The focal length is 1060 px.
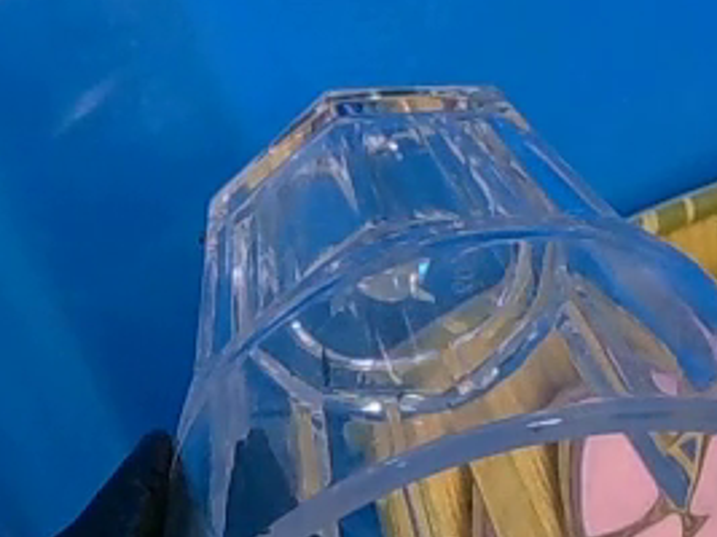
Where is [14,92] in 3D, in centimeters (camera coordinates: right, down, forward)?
(-8.1, -4.1, 24.3)

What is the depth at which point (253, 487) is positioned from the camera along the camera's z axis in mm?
116

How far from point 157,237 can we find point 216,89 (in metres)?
0.040

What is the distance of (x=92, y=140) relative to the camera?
252 millimetres

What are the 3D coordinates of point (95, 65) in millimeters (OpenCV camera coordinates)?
(-63, -49, 250)

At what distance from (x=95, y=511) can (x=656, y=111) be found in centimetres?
24.3

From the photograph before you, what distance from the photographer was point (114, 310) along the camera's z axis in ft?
0.851

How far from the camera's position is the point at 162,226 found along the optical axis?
0.859 feet

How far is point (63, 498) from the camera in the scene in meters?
0.259

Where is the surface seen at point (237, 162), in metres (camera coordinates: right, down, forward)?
(-0.031, -0.027, 0.267)

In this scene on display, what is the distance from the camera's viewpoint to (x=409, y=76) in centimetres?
28.2

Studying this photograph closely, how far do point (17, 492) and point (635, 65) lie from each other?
0.670 ft

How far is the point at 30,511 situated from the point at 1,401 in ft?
0.096

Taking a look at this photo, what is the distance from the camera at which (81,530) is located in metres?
0.102

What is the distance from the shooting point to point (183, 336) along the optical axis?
0.267 m

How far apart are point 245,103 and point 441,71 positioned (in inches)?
2.15

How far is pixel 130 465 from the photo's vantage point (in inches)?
5.02
